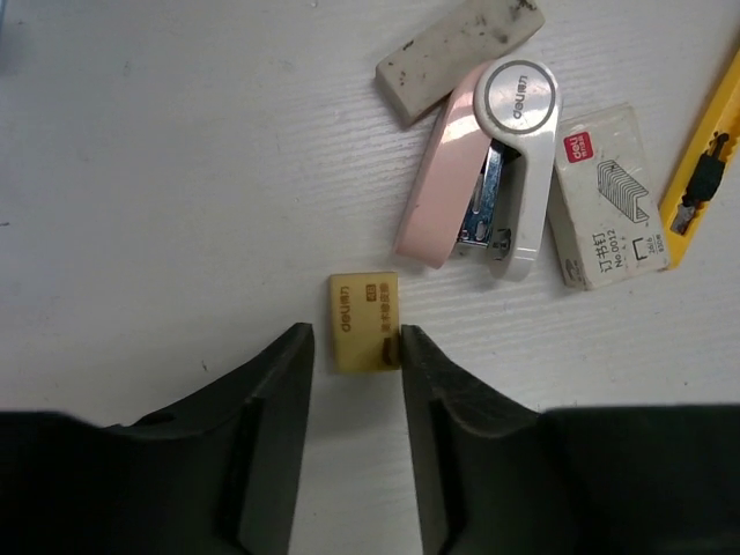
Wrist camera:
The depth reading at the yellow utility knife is sixteen centimetres.
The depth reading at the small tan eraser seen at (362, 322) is fifteen centimetres.
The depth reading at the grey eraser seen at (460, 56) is fifteen centimetres.
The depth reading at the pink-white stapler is fourteen centimetres.
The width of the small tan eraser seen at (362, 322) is two centimetres.
